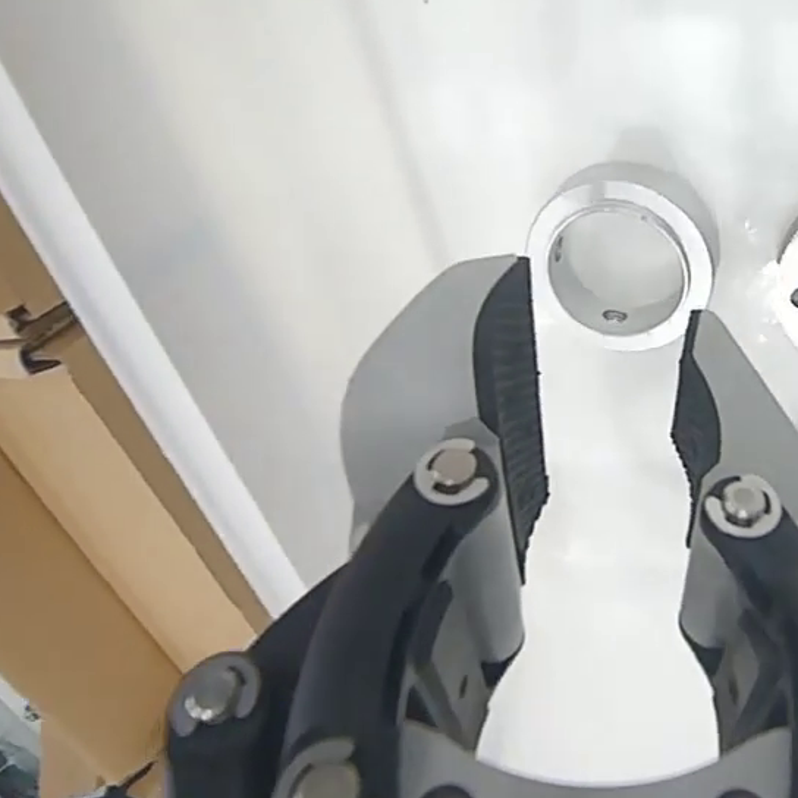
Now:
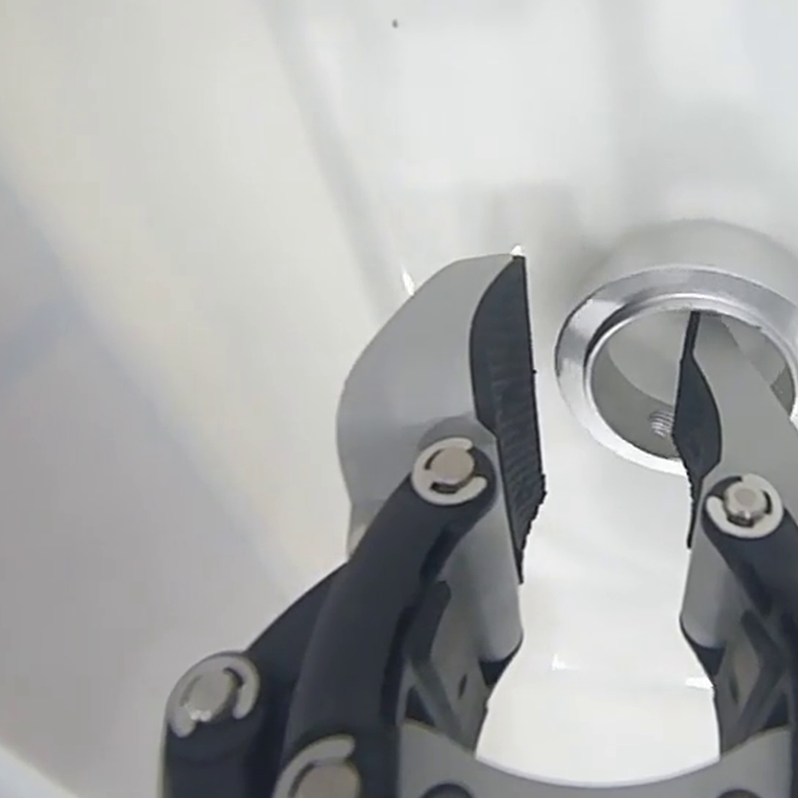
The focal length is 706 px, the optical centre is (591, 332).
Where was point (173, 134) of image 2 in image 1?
[285, 95]
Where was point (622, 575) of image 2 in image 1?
[614, 453]
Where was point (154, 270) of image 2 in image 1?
[266, 201]
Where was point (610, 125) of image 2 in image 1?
[565, 62]
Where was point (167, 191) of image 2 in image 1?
[279, 138]
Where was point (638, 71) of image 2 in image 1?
[578, 22]
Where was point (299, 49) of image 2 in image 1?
[367, 27]
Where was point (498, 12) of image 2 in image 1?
out of view
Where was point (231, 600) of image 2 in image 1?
[308, 486]
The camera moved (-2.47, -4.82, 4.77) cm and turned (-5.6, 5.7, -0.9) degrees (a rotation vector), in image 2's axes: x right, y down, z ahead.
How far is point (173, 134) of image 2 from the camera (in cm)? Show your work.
Match in image 1: (285, 95)
Lens distortion: too large to triangulate
Depth by eye ≈ 12.7 cm
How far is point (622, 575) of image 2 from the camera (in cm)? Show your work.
Match in image 1: (614, 453)
Lens distortion: small
Without the rotation = (614, 453) rotated by (5.6, -5.7, 0.9) degrees = (542, 383)
Shift in y = 383 - 575 = -192 px
Pixels from centre = 383 - 332 = 51 px
Depth = (focal length · move down - pixels from centre · move ahead) / shift = (706 · (-4.82) - 51 · 4.77) / (-192) = (-3402.92 - 243.27) / (-192) = -3646.19 / (-192) = 19.0 cm
